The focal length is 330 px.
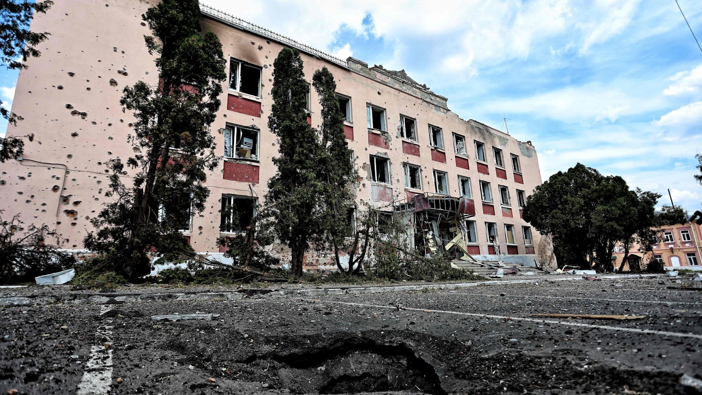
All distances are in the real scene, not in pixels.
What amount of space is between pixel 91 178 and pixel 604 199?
2227 cm

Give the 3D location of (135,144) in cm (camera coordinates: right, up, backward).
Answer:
(-702, 171, -1069)

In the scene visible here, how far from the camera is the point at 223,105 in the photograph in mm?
12969

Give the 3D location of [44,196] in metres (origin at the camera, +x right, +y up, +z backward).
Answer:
(-8.76, 0.02, -9.38)

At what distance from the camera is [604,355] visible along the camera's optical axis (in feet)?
6.79

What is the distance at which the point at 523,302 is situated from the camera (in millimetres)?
4953

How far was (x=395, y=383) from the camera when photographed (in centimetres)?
249

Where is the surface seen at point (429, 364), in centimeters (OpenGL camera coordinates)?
(61, -129, -254)

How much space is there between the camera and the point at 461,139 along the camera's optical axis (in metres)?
21.3

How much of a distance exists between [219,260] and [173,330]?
8188 mm

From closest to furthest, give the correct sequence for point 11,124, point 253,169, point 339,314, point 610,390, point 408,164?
point 610,390 → point 339,314 → point 11,124 → point 253,169 → point 408,164

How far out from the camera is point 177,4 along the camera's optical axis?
9.47 m

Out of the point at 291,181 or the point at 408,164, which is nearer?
the point at 291,181

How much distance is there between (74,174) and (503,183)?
22.7 m

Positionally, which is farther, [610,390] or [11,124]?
[11,124]

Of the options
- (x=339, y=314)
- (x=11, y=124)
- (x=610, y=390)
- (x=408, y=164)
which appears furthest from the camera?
(x=408, y=164)

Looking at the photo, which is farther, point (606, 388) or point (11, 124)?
point (11, 124)

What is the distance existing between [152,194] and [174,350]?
270 inches

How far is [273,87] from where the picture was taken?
11.3m

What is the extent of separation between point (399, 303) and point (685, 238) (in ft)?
181

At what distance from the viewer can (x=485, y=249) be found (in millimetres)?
19203

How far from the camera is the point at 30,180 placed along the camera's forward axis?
366 inches

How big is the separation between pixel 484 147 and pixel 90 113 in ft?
69.6
